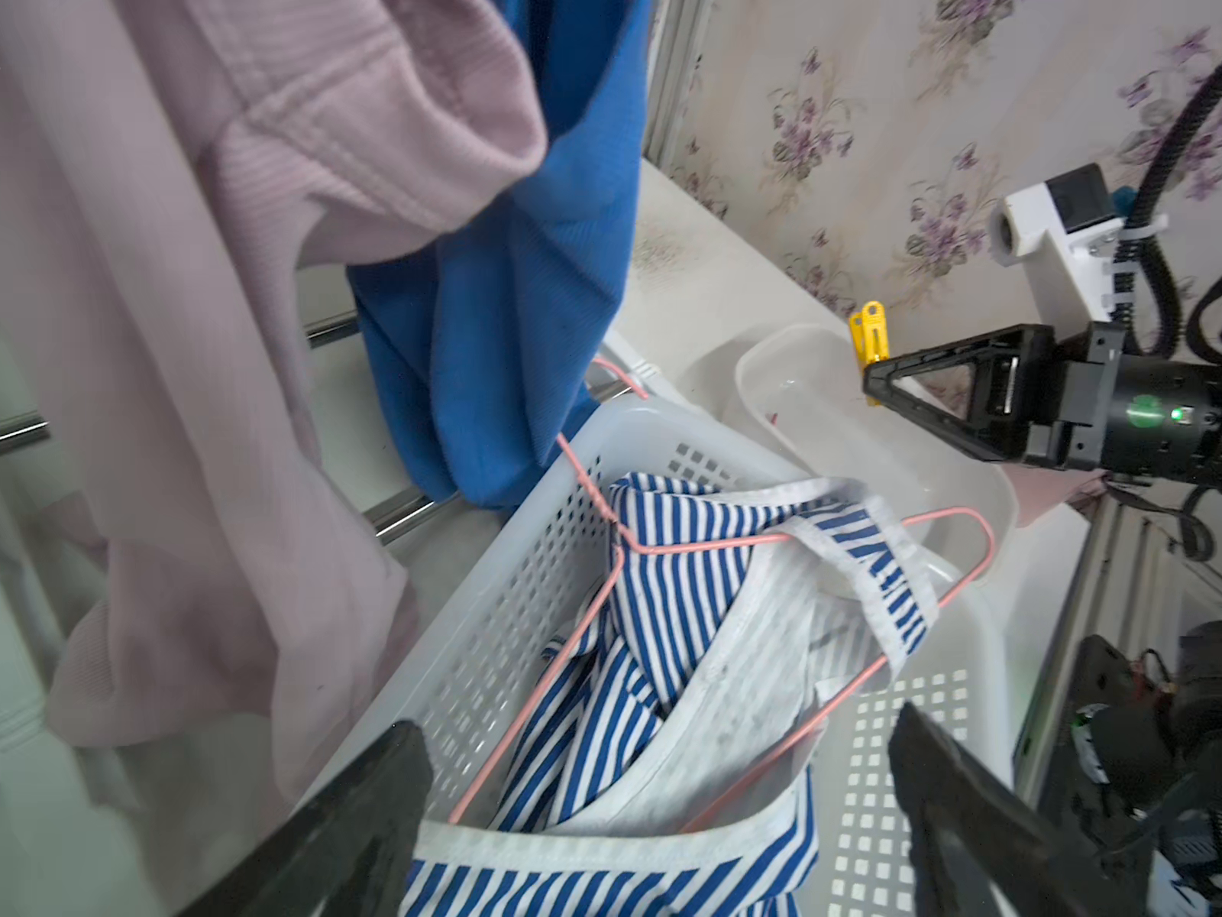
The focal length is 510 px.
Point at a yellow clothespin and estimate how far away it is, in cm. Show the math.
Location: (868, 319)
Opposite edges: (863, 306), (877, 361)
Size in the image = sqrt((877 - 863)^2 + (361 - 306)^2) = 57 px
Physical size: about 3.0 cm
Distance = focal length * physical size / size in the image = 510 * 3.0 / 57 = 26.8 cm
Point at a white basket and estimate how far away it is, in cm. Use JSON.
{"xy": [461, 682], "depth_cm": 23.3}
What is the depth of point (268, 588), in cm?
12.6
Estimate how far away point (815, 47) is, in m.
0.599
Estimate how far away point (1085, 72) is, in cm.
46.8
